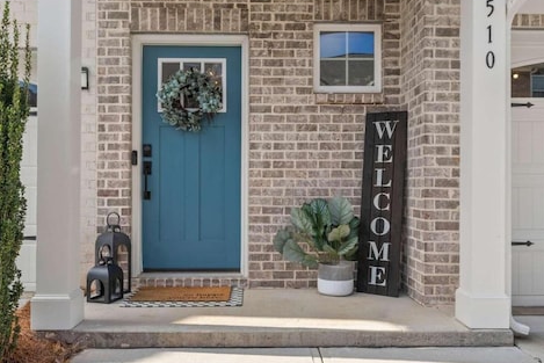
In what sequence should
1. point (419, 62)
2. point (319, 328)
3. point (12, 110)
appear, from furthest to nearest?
point (419, 62), point (319, 328), point (12, 110)

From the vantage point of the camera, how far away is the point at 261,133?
4818mm

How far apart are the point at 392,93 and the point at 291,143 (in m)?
1.00

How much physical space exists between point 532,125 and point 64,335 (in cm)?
405

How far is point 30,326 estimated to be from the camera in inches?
140

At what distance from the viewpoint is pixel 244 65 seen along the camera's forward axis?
490cm

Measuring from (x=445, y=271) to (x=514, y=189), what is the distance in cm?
106

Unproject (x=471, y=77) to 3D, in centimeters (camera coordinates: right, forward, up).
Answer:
(137, 374, 72)

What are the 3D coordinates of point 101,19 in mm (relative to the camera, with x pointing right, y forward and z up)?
(-1497, 4724, 1424)

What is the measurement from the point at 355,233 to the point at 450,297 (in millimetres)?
909

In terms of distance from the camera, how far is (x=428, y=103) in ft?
13.6

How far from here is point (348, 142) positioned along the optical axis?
486cm

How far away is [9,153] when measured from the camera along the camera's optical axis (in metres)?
2.95

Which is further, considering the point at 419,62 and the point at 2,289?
the point at 419,62

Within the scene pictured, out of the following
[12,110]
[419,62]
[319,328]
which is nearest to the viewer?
[12,110]

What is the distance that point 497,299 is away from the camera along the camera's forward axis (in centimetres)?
365

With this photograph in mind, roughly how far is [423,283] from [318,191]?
4.03 feet

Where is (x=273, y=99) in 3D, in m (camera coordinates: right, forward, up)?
(0.01, 4.82, 0.74)

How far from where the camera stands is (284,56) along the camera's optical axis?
483 cm

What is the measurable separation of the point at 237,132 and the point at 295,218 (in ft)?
3.28

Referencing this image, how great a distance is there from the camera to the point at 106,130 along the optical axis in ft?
15.5

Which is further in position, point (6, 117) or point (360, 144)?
point (360, 144)

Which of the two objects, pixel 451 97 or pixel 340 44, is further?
pixel 340 44
